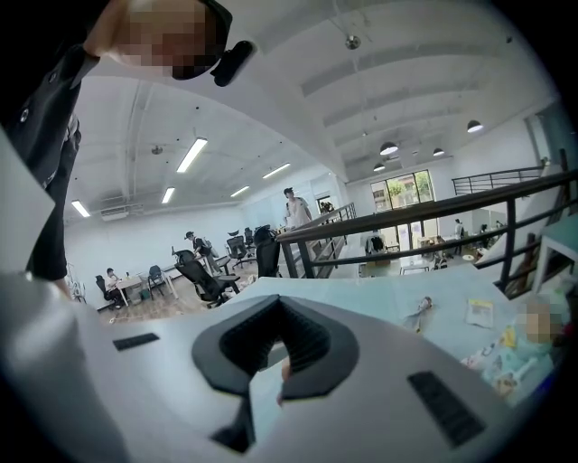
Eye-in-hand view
the point at (320, 154) z-depth: 244 cm
the point at (258, 168)/the point at (367, 121) closer to camera: The point at (367, 121)
distance from camera to the point at (355, 138): 440 cm
